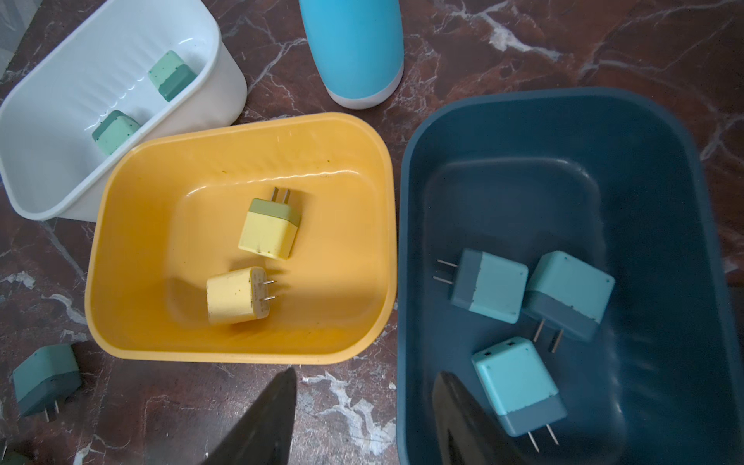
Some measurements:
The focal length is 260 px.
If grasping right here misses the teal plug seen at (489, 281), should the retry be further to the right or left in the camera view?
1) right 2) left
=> 1
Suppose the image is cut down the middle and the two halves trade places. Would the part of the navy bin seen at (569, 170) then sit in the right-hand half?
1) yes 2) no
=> 2
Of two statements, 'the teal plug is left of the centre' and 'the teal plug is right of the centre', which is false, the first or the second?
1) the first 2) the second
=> 1
